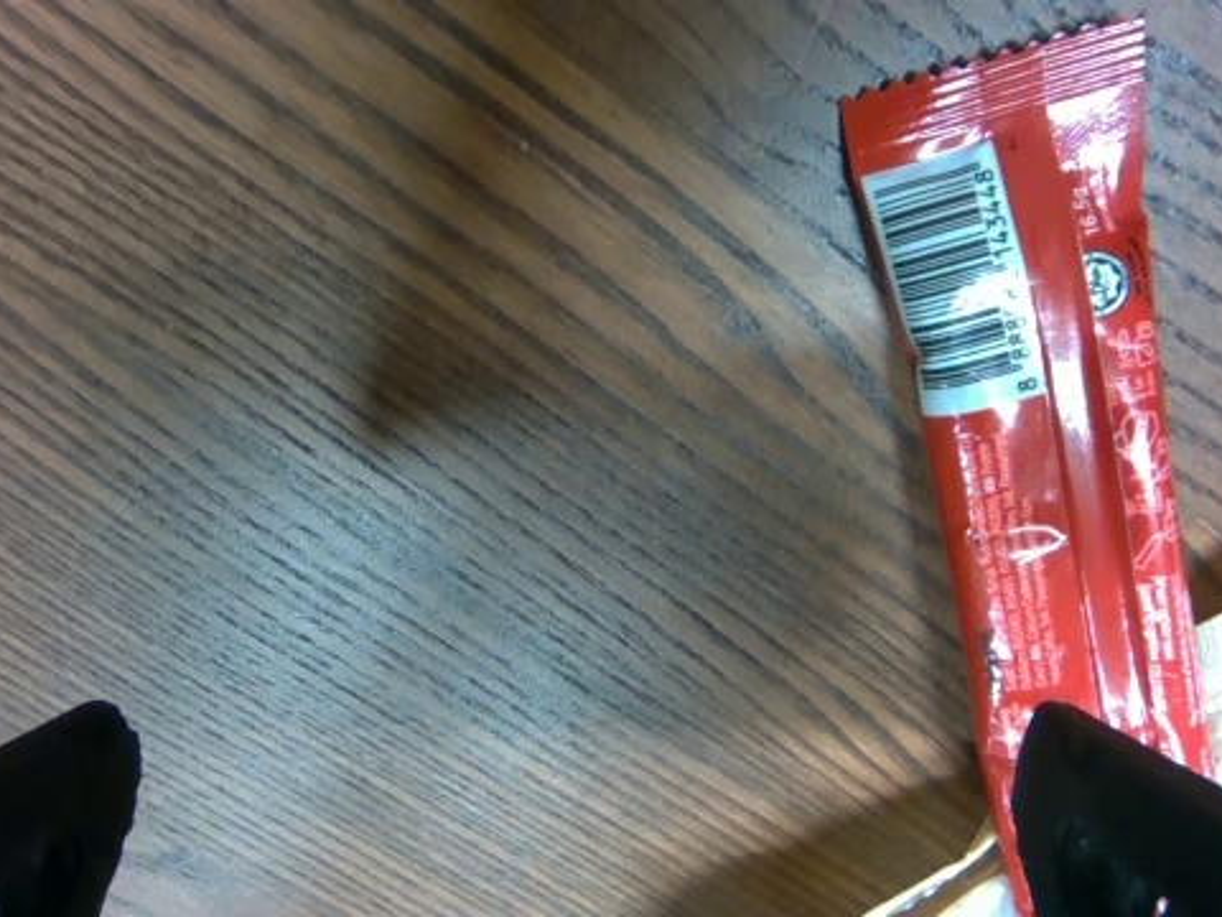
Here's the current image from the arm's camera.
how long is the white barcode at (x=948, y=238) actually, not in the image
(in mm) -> Somewhere around 32 mm.
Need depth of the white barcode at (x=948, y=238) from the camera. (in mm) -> I'd estimate 104 mm.
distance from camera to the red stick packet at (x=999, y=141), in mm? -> I'd estimate 100 mm.
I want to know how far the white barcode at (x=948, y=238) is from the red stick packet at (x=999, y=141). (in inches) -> Around 0.5 in, point to point.
